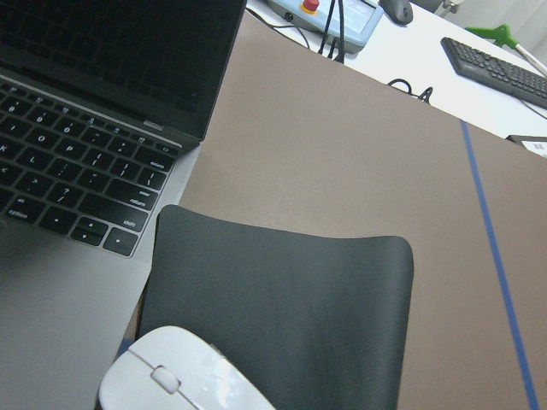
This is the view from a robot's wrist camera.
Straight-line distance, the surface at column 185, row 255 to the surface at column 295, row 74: 0.276 m.
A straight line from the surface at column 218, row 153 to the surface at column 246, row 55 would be 0.160 m long.
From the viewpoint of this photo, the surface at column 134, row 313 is 0.233 m away.
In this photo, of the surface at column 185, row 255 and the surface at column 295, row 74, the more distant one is the surface at column 295, row 74.
